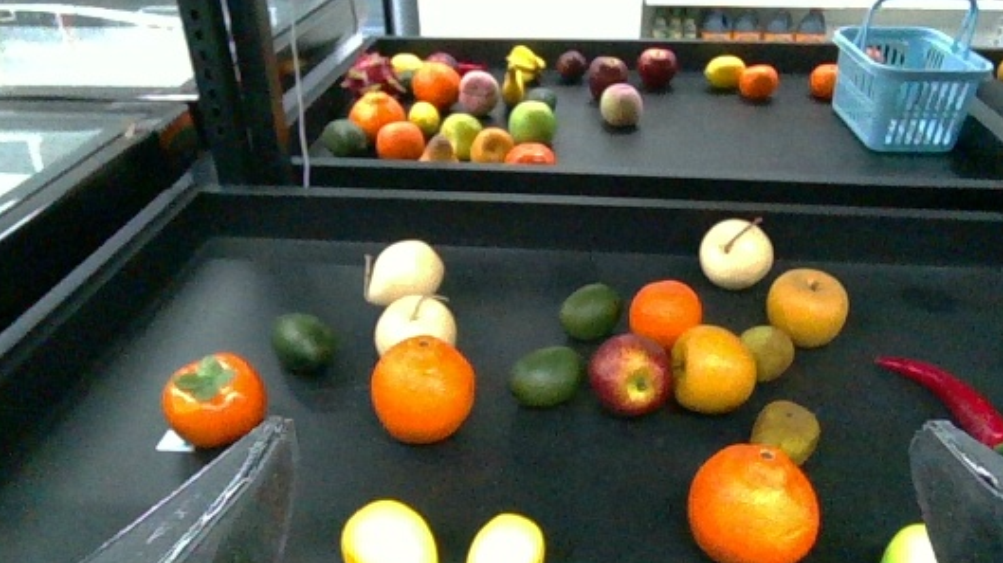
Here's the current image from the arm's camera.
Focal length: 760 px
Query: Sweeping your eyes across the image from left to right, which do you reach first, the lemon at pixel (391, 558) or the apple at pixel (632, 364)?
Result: The lemon.
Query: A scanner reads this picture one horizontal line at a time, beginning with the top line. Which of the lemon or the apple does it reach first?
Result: The apple.
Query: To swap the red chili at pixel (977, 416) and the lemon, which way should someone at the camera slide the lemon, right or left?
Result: Right.
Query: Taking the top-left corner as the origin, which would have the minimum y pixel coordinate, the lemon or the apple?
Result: The apple.
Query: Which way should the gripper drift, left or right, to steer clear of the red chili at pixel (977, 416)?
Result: Left.
